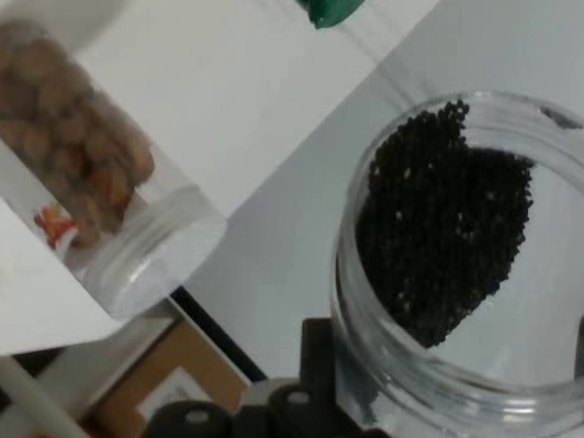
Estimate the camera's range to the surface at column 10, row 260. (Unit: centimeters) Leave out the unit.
54
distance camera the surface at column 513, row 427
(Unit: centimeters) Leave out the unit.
16
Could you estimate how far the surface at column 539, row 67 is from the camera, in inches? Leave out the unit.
42
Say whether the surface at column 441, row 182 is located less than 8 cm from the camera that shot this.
No
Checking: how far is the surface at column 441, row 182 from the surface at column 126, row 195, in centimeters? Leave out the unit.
19
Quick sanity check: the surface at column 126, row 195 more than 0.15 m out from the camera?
Yes
